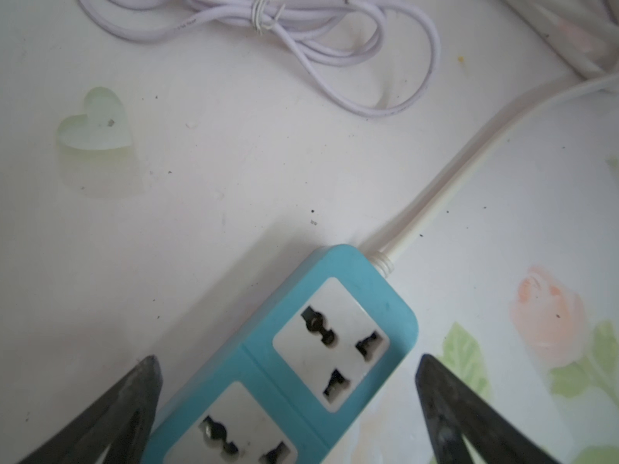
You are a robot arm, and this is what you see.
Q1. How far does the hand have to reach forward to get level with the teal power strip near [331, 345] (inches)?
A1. 0.4 inches

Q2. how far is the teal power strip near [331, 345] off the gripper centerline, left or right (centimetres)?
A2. Right 1.5 centimetres

